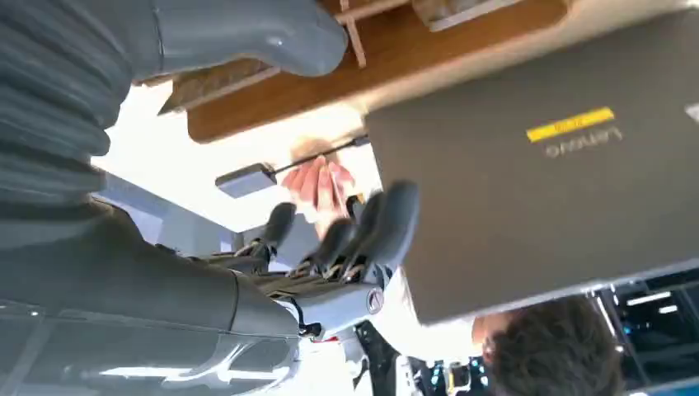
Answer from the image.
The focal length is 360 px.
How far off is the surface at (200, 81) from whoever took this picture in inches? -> I'd estimate 5.8 inches.
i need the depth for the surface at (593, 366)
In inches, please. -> I'd estimate 20.7 inches.
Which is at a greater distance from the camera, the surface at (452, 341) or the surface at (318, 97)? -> The surface at (452, 341), by depth.
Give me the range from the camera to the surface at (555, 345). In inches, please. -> It's 21.5 inches away.
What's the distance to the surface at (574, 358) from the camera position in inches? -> About 20.9 inches from the camera.
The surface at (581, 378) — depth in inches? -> 20.6 inches.
